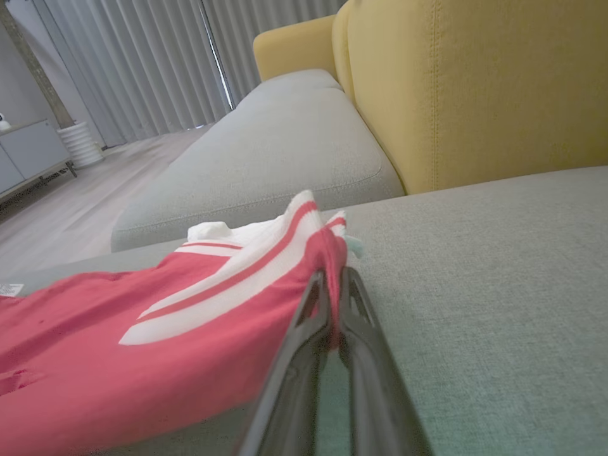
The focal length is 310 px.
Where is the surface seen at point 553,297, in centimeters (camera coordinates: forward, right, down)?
(17.5, 15.3, 4.2)

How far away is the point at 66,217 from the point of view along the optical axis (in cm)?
190.2

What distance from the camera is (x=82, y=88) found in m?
3.56

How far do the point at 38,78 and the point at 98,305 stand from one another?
3.62 m

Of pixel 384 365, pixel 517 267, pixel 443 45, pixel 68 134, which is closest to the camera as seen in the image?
pixel 384 365

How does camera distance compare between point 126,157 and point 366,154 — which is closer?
point 366,154

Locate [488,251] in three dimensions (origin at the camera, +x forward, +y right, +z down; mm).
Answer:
(225, 140, 17)

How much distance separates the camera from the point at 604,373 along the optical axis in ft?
0.43

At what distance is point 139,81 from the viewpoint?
11.499 ft

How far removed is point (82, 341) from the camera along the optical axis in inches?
8.83

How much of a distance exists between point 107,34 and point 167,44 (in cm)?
58.8

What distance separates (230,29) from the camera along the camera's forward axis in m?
3.25

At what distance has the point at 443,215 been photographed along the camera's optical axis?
0.959 feet

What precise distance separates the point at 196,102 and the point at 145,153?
0.93 metres

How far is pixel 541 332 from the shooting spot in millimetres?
157

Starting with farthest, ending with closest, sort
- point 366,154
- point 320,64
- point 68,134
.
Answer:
point 68,134 > point 320,64 > point 366,154

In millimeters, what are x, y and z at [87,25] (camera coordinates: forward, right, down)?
(3275, -2101, -1975)

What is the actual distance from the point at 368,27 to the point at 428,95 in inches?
16.76

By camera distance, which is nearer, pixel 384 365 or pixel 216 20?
pixel 384 365

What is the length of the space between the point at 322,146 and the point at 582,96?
41.7 cm

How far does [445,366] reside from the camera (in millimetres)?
154

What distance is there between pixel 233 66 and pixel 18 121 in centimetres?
192.5

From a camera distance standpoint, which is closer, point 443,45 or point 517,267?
point 517,267
